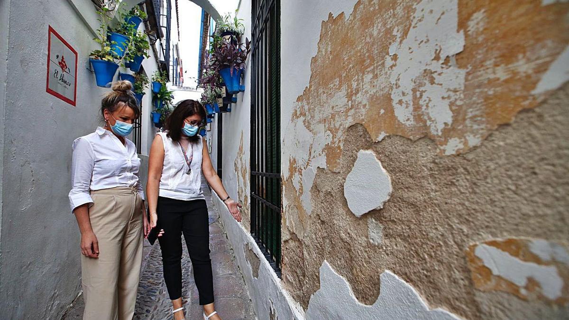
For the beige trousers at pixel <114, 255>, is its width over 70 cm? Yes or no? No
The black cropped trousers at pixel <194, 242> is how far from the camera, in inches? It's about 103.4 in away.
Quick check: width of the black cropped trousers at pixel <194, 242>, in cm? 37.3 cm wide.
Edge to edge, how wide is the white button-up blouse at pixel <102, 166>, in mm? That'd be about 522 mm.
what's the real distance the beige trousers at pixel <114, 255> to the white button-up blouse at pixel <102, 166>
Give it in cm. approx 57.8 cm
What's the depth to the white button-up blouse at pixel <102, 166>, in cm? It's roughly 217.4 cm from the lens.
